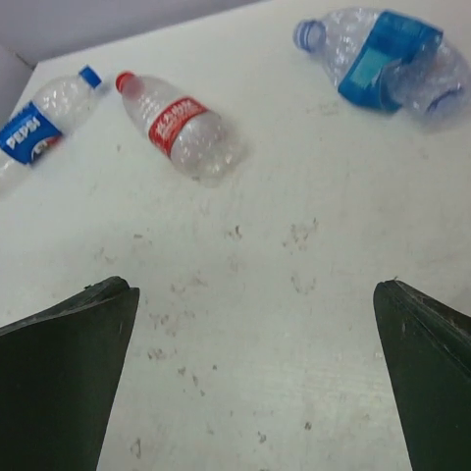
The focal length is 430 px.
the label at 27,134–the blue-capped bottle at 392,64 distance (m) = 0.495
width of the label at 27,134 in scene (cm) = 7.4
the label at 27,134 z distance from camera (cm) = 59.5
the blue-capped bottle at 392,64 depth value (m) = 0.383
